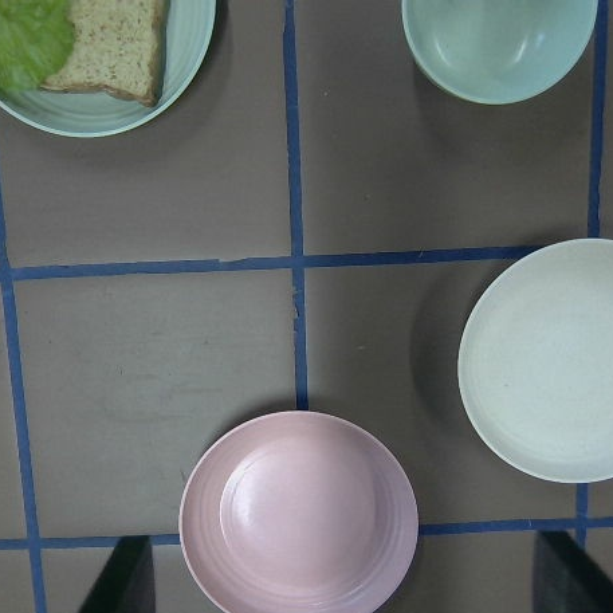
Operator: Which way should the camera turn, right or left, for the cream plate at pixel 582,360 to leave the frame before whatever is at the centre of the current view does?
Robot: Left
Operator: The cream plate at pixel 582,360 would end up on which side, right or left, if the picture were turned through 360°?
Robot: Right
